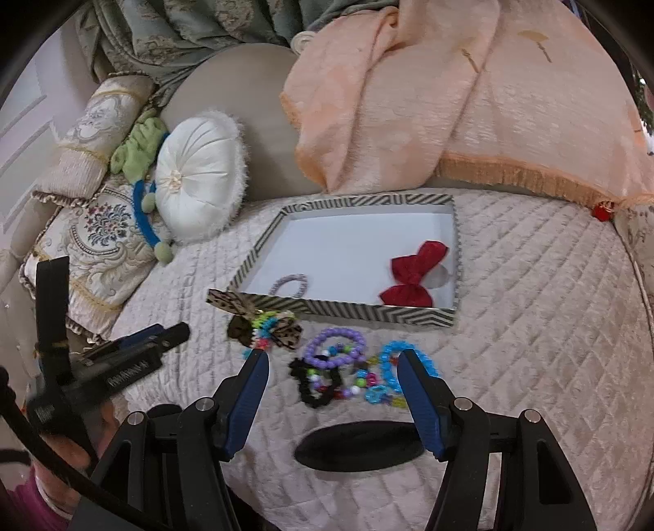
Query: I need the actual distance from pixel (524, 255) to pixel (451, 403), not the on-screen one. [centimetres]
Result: ~32.2 centimetres
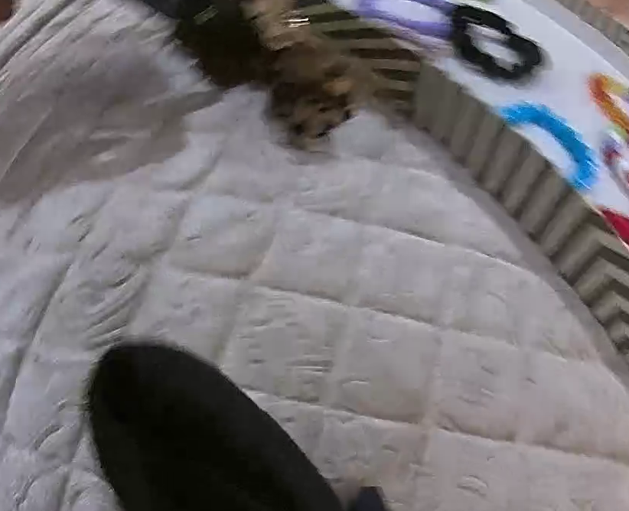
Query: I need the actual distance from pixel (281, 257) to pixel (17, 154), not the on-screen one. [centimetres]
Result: ~13.1 centimetres
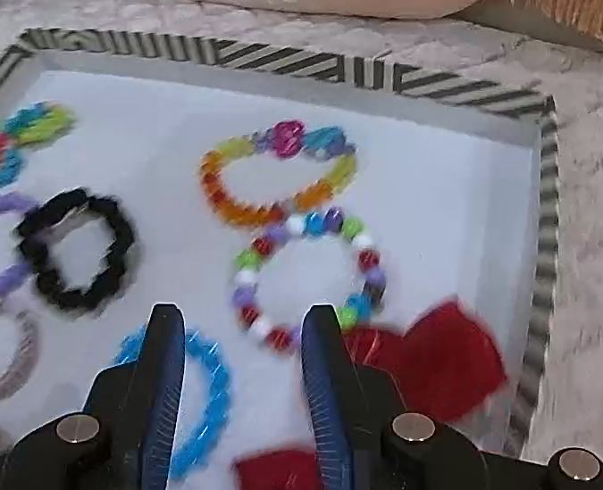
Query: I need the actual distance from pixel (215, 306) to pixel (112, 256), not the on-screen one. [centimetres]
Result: ~5.4 centimetres
